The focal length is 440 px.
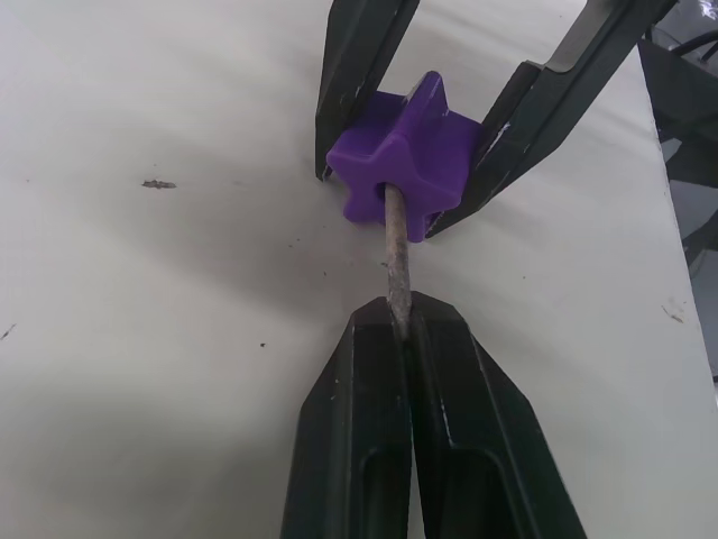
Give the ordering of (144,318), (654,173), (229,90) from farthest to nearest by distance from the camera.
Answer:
1. (654,173)
2. (229,90)
3. (144,318)

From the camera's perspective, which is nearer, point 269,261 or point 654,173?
point 269,261

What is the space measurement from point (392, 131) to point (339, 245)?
3.2cm

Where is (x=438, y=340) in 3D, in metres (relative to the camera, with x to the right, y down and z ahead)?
(0.013, 0.011, 0.071)

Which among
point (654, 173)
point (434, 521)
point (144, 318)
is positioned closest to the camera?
point (434, 521)

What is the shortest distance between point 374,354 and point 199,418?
0.120ft

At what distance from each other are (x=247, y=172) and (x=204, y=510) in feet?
0.257

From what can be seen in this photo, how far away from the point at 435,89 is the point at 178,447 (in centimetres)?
9.1

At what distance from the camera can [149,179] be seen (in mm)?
106

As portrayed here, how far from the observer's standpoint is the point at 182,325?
89 millimetres

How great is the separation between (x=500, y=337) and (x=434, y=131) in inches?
2.06

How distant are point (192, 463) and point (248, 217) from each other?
56 millimetres

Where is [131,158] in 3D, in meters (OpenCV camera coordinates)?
(-0.056, -0.027, 0.108)

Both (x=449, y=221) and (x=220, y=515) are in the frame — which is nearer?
(x=220, y=515)

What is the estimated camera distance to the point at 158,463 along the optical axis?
7.6 centimetres

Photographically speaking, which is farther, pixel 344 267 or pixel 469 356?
pixel 344 267

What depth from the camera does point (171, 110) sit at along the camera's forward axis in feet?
0.393

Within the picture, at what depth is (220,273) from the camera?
98 mm

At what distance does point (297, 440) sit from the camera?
65mm

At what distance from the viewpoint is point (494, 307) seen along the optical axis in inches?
4.51

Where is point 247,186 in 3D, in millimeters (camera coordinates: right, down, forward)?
(-29, -21, 113)

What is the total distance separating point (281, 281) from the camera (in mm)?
101

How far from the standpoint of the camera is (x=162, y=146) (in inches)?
4.42
